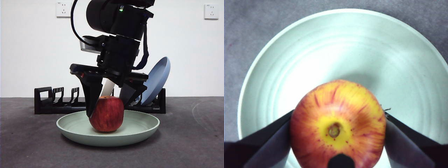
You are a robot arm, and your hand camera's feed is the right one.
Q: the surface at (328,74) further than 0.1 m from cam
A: yes
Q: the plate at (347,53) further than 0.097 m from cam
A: yes
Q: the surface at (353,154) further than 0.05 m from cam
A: yes
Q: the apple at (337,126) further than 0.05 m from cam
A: yes
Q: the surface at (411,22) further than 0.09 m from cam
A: yes
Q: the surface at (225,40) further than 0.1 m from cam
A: yes
